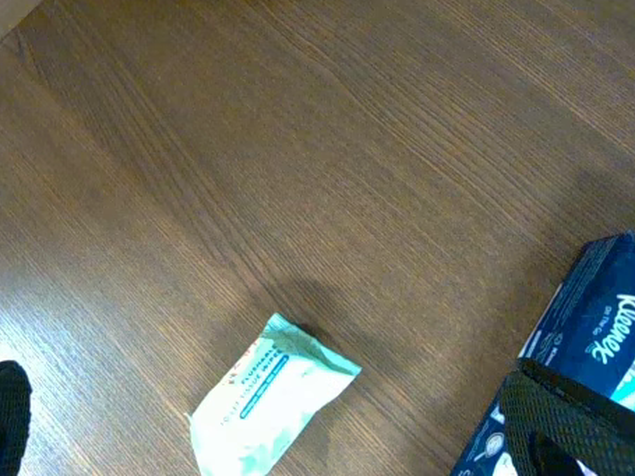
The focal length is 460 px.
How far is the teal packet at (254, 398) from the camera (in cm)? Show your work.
Physical span ≈ 6.1 cm
Edges: (225, 374), (297, 434)
Span in pixels = √((297 − 225)² + (434 − 374)²) = 94 px
Depth = focal length × physical span ÷ span in pixels = 460 × 6.1 ÷ 94 = 29.9 cm
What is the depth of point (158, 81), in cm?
39.6
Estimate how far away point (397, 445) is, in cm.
31.5
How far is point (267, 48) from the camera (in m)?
0.391
